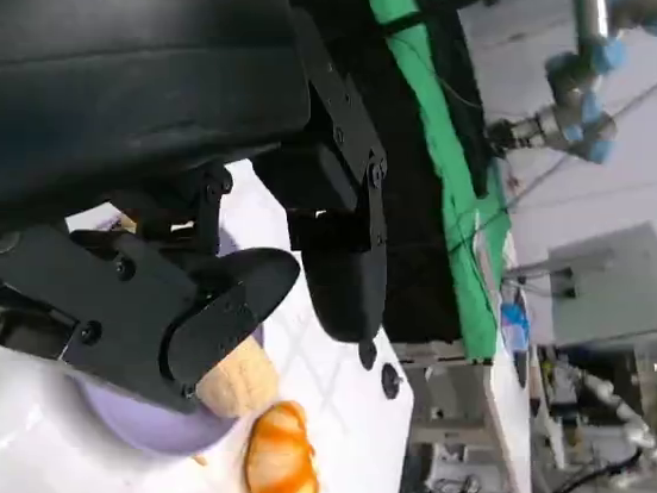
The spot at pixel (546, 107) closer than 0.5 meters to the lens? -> no
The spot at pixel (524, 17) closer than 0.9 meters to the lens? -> no
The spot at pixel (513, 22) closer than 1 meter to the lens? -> no
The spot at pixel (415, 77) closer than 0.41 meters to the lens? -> no
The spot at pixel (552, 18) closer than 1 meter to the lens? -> no
